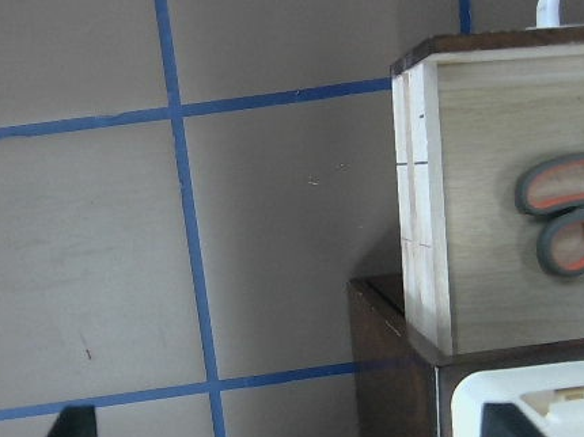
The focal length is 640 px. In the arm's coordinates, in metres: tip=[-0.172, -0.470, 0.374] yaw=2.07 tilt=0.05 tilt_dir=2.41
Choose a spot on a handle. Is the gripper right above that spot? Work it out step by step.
Handle: at (550, 7)
Where the gripper would land: (244, 200)
Offset right in the image: about 0.177 m
Offset up in the image: about 0.129 m
Image right, in the arm's axes = (cos(yaw), sin(yaw)) = (cos(2.07), sin(2.07)) = (-0.479, 0.878)
Image up, in the arm's axes = (-sin(yaw), cos(yaw)) = (-0.878, -0.479)
Move = offset right * image right + offset up * image up = 0.177 * (-0.479, 0.878) + 0.129 * (-0.878, -0.479) = (-0.198, 0.094) m
Goal = tip + move = (-0.172, -0.470) + (-0.198, 0.094) = (-0.370, -0.376) m
Distance to move = sqrt((-0.198)^2 + 0.094^2) = 0.219 m
Lined up (within 0.02 m)? 0.219 >= 0.02, so no
